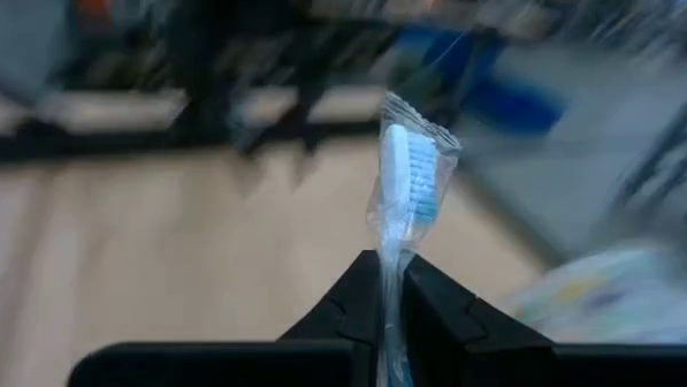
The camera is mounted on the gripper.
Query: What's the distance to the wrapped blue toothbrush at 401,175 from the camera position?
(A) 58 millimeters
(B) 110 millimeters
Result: B
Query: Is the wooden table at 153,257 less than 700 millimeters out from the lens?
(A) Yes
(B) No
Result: A
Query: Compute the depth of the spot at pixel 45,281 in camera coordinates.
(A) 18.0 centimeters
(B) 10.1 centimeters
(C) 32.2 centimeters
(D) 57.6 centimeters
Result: C
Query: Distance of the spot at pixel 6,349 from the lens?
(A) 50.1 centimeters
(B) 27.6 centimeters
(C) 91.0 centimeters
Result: B
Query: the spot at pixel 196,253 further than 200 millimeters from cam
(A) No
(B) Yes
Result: B
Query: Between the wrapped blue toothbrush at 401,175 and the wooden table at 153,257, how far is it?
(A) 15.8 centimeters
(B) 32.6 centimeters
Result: B
